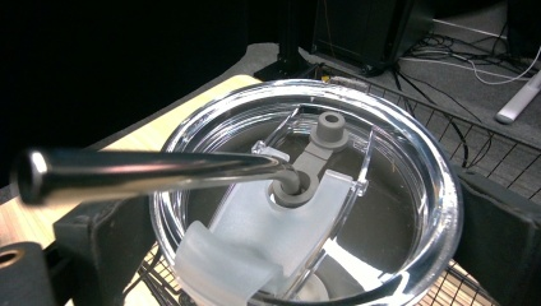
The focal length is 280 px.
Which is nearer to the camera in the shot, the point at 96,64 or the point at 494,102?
the point at 96,64

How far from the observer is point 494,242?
0.220 feet

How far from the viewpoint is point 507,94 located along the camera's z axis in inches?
54.84

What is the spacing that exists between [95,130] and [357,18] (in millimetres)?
1253

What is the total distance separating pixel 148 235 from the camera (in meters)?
0.078

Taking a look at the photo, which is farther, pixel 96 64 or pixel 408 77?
pixel 408 77

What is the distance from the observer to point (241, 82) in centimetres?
51.8

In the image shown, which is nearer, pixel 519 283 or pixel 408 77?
pixel 519 283

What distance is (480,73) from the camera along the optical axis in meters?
1.533

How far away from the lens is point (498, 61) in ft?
5.239

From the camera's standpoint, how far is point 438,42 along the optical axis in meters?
1.771

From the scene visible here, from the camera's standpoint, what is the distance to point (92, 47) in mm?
830

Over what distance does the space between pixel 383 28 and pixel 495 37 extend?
2.933 feet

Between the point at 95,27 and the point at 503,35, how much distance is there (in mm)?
2116

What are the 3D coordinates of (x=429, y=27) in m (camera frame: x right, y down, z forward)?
(1.027, -0.809, 1.775)

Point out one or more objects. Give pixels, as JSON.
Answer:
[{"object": "tumbler", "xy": [306, 205]}]

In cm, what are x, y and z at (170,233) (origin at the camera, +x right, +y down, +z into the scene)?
(-2.7, 2.2, 7.5)

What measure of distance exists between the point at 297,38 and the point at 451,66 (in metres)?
0.908
